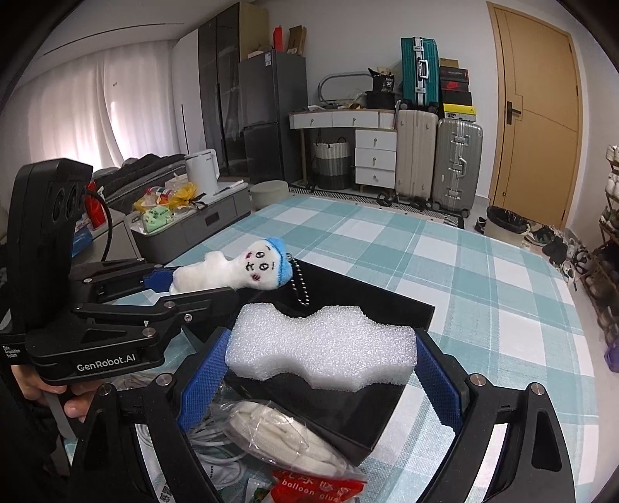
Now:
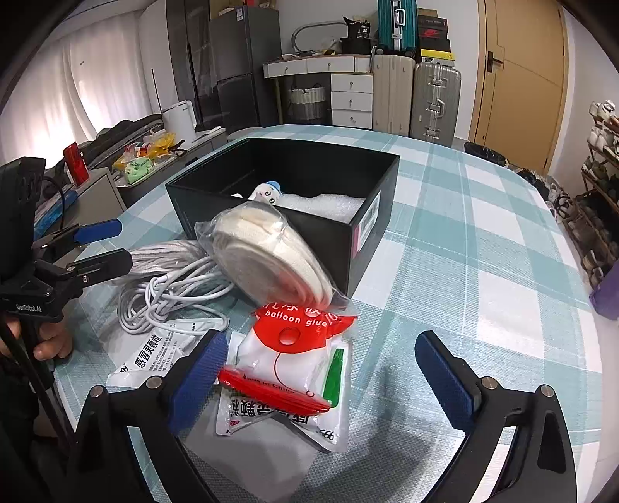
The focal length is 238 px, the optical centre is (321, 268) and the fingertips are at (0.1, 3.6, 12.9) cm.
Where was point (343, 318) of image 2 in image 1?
[354, 486]
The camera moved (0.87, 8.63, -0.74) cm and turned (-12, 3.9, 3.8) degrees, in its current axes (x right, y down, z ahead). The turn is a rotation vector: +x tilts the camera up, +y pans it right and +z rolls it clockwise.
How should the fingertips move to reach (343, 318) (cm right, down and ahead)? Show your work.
Match in image 1: (354, 486)
Lens distortion: too large to triangulate
Depth ~ 14.0 cm
Right of the camera = (x - centre x) * depth / focal length = (343 - 321) * 14.0 / 238 = 1.3 cm
Down from the camera = (y - centre y) * depth / focal length = (318 - 268) * 14.0 / 238 = 2.9 cm
From the fingertips = (right, down, depth) - fingertips = (1.3, 2.9, 14.0) - (0.1, 3.6, 12.9) = (1.2, -0.7, 1.1) cm
Is that point where the fingertips would close? maybe
